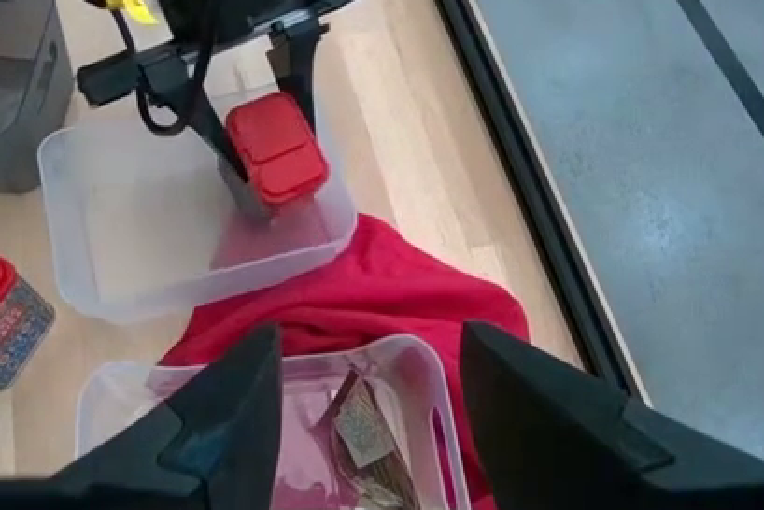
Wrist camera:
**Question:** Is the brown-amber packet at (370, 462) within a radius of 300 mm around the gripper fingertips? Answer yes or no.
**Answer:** yes

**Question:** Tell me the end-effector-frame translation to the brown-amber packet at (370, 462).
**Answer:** right: 22 mm; down: 166 mm; forward: 169 mm

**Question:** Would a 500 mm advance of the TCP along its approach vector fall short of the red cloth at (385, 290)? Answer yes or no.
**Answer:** no

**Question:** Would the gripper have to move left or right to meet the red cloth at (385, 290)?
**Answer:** right

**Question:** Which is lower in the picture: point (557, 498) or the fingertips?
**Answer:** point (557, 498)

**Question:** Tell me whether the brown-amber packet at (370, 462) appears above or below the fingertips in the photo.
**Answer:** below

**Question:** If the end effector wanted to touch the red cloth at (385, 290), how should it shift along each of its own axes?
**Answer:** right: 37 mm; down: 104 mm; forward: 255 mm

